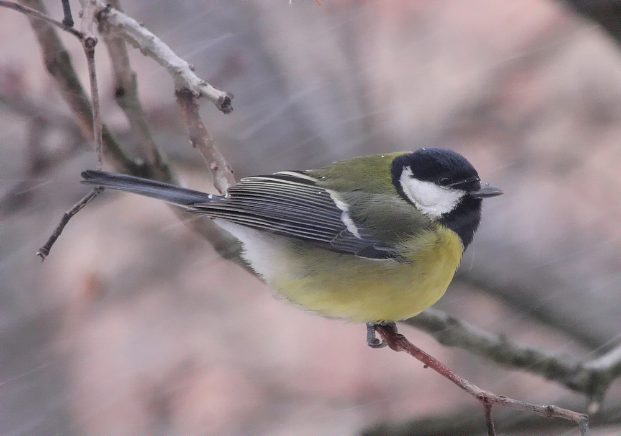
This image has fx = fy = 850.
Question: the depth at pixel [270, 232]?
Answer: approx. 26.4 cm

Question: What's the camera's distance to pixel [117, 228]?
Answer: approx. 30.7 cm

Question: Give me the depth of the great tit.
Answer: approx. 26.4 cm

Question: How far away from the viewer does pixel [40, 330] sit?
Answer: approx. 30.2 cm

